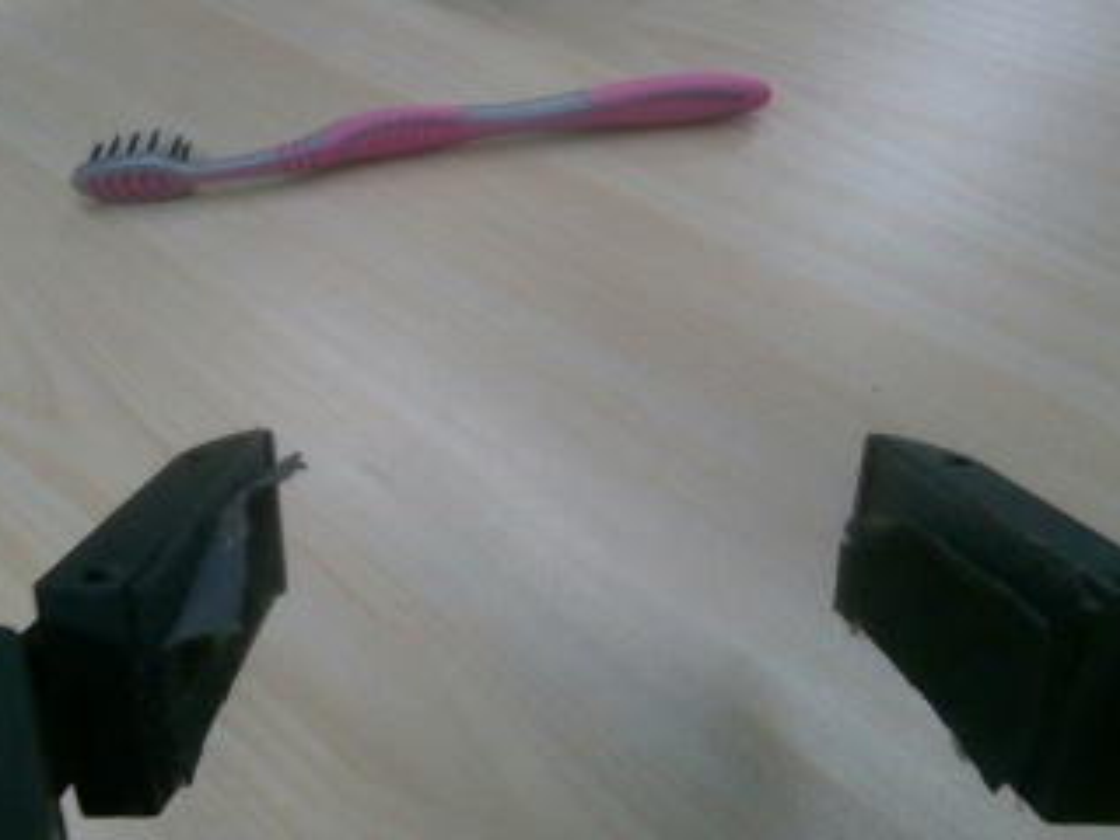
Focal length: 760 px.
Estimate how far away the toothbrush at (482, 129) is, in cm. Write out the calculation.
Actual size ≈ 18.5 cm
Edges: (70, 175), (766, 98)
Apparent size = √((766 − 70)² + (175 − 98)²) = 700 px
Depth = focal length × actual size / apparent size = 760 × 18.5 / 700 = 20.1 cm
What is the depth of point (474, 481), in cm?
15.5
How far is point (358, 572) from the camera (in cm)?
14.7
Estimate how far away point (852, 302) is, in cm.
17.0
